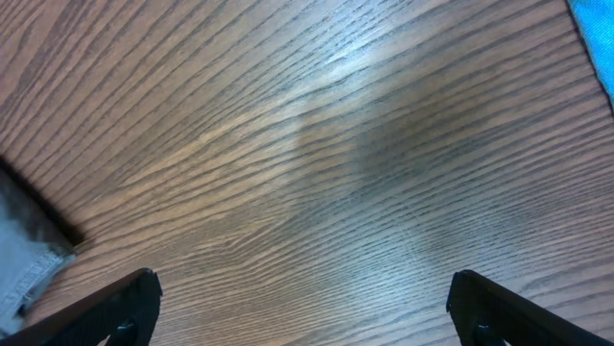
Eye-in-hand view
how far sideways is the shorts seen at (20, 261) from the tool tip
left: 0.236 m

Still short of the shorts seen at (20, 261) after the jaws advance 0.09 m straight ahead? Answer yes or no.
yes

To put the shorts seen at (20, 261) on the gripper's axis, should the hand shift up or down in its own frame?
down

